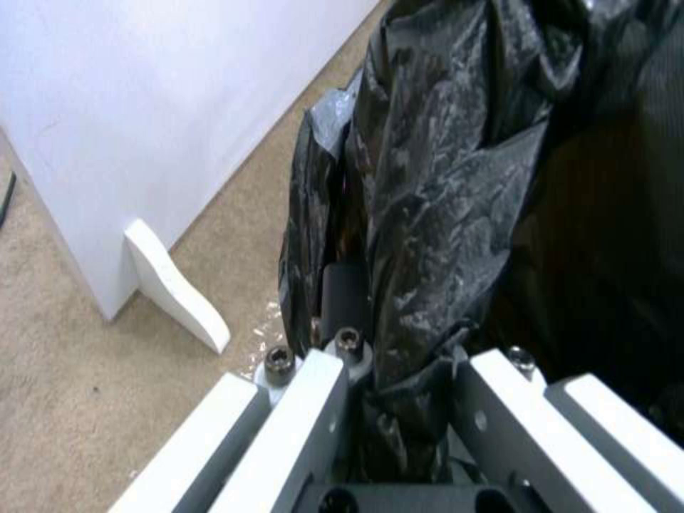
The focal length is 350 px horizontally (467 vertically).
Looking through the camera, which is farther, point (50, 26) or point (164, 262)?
point (164, 262)

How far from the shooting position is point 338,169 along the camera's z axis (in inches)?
4.79

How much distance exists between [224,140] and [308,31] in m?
0.264

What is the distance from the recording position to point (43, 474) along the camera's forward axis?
0.387 metres

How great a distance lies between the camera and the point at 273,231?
0.587 m

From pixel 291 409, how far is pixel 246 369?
1.409 ft

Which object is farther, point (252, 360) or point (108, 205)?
point (252, 360)

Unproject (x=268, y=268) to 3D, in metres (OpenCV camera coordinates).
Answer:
(-0.116, 0.018, 0.554)

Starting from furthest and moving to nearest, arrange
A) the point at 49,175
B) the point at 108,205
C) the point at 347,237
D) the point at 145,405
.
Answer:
1. the point at 145,405
2. the point at 108,205
3. the point at 49,175
4. the point at 347,237

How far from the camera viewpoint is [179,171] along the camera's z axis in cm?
47.8

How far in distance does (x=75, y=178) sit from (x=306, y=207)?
33.1 cm

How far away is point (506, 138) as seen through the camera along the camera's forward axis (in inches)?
3.57

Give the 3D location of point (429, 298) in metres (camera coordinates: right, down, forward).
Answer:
(0.023, 0.008, 0.089)

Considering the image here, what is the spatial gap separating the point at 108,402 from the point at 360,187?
1.534 feet

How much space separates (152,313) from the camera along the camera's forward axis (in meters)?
0.496

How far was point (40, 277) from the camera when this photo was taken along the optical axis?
490mm

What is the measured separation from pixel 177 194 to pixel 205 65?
14.0cm

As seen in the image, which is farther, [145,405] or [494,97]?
[145,405]

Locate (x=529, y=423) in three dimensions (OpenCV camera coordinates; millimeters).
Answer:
(40, 27, 72)

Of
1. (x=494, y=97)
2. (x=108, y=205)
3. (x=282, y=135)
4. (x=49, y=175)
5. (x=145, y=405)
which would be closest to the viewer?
(x=494, y=97)

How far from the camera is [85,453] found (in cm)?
40.3

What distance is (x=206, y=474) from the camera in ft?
0.216

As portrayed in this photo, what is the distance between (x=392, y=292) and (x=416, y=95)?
0.128ft
